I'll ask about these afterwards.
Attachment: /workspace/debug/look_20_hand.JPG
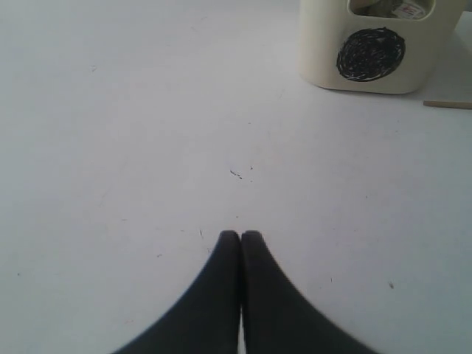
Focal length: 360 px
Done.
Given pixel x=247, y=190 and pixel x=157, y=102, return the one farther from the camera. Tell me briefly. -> Farther: pixel x=157, y=102
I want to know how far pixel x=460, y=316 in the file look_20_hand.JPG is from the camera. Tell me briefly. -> Looks like 9.3 inches.
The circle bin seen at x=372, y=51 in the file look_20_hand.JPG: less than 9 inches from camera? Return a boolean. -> False
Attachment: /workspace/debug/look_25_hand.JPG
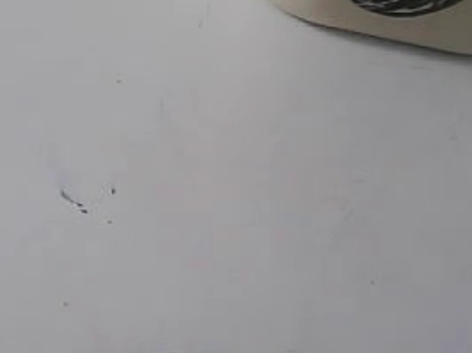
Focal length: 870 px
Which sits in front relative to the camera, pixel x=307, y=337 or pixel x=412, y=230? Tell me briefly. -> pixel x=307, y=337
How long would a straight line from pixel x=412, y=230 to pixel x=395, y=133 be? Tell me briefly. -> Estimated: 2.3 inches.
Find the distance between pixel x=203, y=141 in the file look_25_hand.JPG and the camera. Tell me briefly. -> Looks like 13.7 inches.
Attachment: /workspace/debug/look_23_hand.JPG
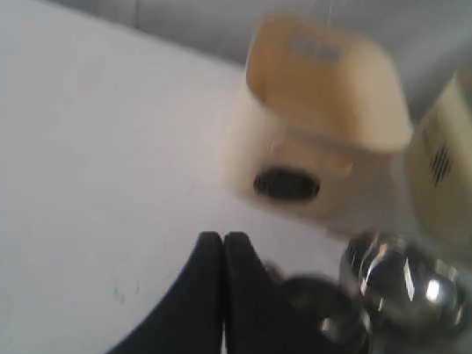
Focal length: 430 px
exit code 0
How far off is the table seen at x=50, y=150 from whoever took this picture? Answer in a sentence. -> It's roughly 18.7 inches from the lens.
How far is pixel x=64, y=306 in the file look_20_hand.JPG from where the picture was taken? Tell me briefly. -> 9.4 inches.
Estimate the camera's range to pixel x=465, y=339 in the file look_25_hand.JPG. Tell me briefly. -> Looks like 11.7 inches.
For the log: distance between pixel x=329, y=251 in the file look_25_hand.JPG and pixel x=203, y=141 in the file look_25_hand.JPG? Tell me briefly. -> Just about 2.7 inches.
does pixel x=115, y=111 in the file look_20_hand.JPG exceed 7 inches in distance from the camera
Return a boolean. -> True
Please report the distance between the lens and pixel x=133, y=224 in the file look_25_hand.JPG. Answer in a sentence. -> It's about 11.9 inches away.
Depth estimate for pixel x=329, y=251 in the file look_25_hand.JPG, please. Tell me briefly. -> Looks like 12.4 inches.
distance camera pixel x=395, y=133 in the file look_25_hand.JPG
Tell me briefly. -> Approximately 15.0 inches.
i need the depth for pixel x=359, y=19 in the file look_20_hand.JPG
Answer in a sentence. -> That's 14.3 inches.
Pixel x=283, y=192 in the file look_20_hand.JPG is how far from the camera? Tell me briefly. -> Around 12.5 inches.
